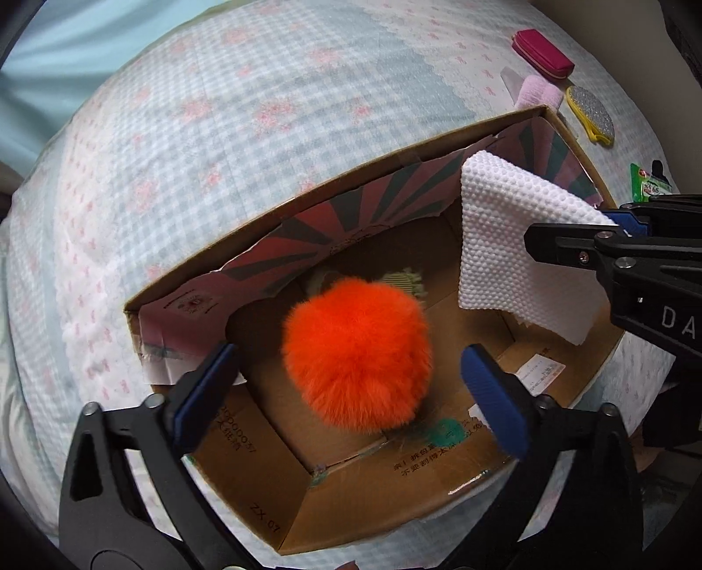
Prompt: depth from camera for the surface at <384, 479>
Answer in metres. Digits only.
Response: 0.131

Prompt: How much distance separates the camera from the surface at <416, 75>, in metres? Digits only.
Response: 0.248

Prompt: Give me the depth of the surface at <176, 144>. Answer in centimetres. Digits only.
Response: 23.5

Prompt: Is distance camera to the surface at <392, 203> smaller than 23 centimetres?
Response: Yes.

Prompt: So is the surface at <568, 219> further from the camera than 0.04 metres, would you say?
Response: Yes.

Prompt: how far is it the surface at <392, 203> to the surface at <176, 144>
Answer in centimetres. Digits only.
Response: 25.3

